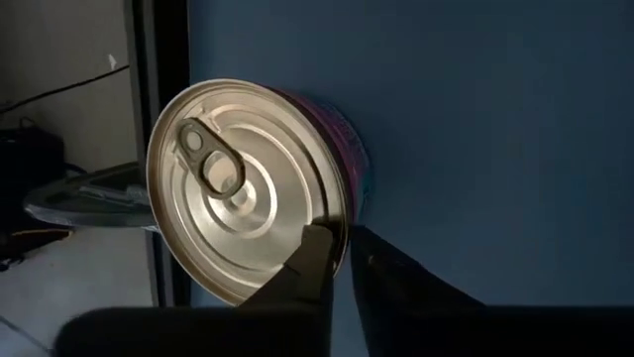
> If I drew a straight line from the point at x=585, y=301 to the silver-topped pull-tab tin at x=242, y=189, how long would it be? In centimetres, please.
12.8 cm
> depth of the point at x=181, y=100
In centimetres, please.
11.3 cm
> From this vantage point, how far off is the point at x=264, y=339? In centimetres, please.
3.6 cm
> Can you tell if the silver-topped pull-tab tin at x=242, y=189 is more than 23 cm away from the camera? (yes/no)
no
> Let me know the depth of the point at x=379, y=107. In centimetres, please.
12.3 cm
